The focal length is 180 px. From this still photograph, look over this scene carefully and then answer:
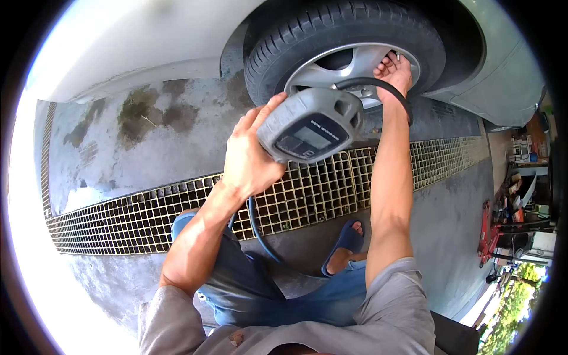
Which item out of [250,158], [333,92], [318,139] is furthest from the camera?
[250,158]

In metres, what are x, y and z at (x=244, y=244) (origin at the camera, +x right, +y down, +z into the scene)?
(-0.160, 0.248, 0.680)

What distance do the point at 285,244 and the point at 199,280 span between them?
0.479 m

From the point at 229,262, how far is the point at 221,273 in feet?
0.106

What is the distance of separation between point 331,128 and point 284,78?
0.245 m

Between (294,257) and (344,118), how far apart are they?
0.662 m

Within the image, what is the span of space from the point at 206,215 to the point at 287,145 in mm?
152

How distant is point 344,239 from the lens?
733 mm

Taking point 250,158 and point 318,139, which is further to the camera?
point 250,158

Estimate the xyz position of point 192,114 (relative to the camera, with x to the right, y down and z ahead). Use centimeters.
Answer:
(-37.7, -27.7, 63.1)

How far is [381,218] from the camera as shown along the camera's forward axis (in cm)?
30.0

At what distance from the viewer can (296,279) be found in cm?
70.9

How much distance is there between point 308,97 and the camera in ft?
0.495

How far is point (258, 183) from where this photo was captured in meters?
0.244

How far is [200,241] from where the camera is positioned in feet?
0.807

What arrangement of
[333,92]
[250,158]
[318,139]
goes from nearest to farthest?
[333,92]
[318,139]
[250,158]

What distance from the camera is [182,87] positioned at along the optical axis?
62.2cm

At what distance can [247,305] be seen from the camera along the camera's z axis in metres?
0.334

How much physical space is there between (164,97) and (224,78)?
0.284m

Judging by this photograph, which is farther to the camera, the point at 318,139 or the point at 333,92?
the point at 318,139

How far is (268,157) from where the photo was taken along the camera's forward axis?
0.783ft

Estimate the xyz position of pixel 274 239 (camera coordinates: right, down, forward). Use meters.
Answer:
(-0.043, 0.225, 0.696)
